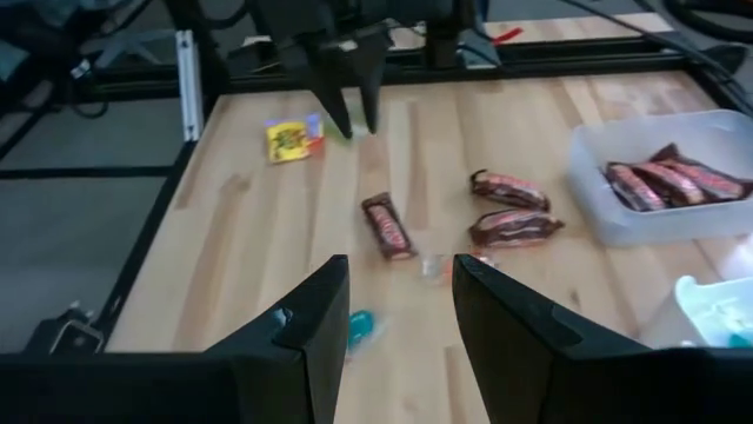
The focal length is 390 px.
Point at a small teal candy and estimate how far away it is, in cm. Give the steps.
Position in the image: (361, 318)
Edge pixels: (361, 311), (361, 342)
Apparent size = 342 − 311 = 31 px
Physical size ≈ 2.7 cm
Depth = focal length × physical size / apparent size = 390 × 2.7 / 31 = 34.0 cm
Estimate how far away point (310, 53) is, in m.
0.30
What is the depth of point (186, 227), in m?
0.45
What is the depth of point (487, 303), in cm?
8.3
